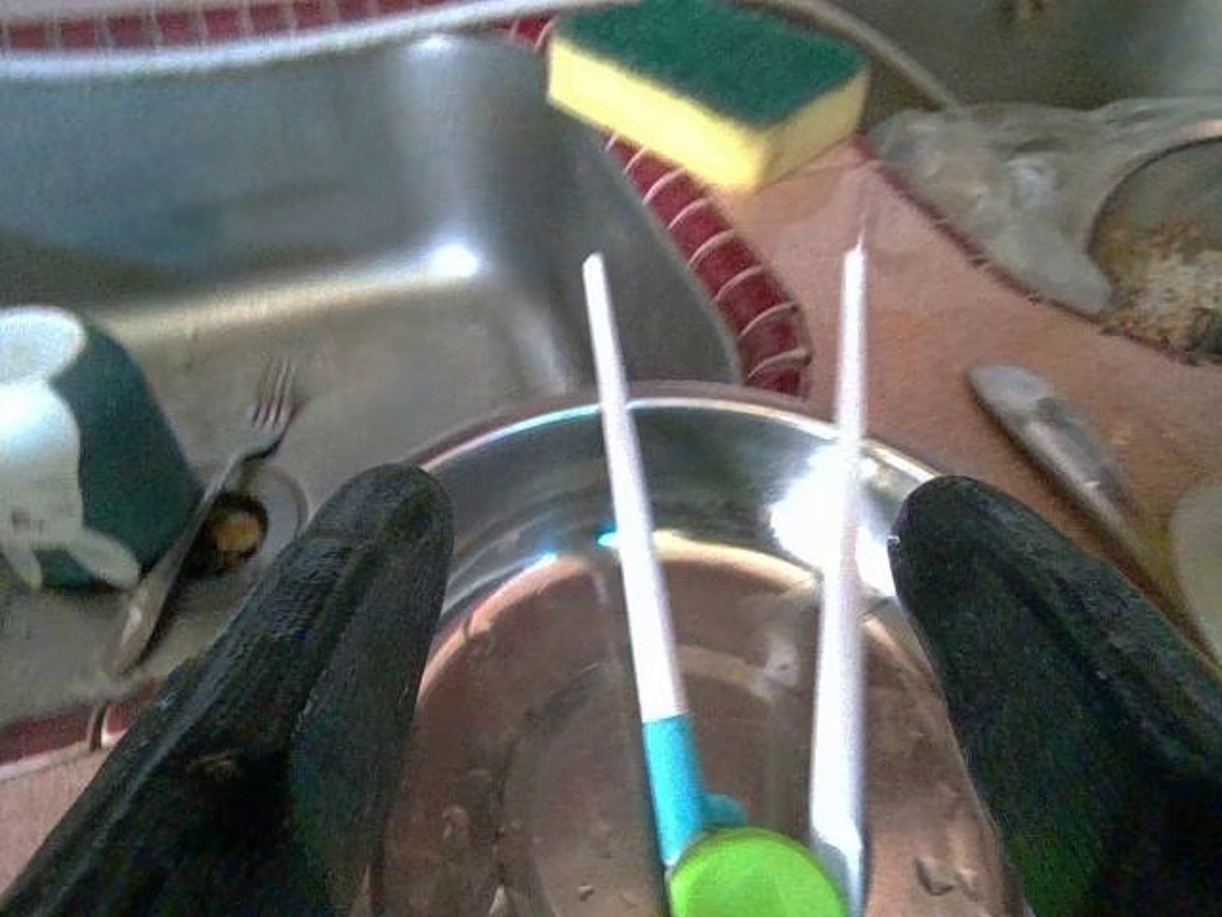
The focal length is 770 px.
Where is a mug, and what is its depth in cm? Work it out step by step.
Pixel: (100, 486)
Edge pixels: (100, 331), (100, 581)
Size in the image = 581 - 331 = 250 px
Real size ≈ 10.5 cm
Depth = focal length · real size / size in the image = 770 · 10.5 / 250 = 32.3 cm
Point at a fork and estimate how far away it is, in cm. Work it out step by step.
Pixel: (273, 409)
Edge pixels: (111, 673), (293, 368)
Size in the image = √((293 - 111)² + (673 - 368)²) = 355 px
Real size ≈ 17.2 cm
Depth = focal length · real size / size in the image = 770 · 17.2 / 355 = 37.3 cm
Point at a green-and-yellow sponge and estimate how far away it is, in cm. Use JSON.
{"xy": [736, 94], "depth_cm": 24.5}
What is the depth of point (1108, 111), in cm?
45.9
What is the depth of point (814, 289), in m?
0.219
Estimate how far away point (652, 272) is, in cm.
26.8
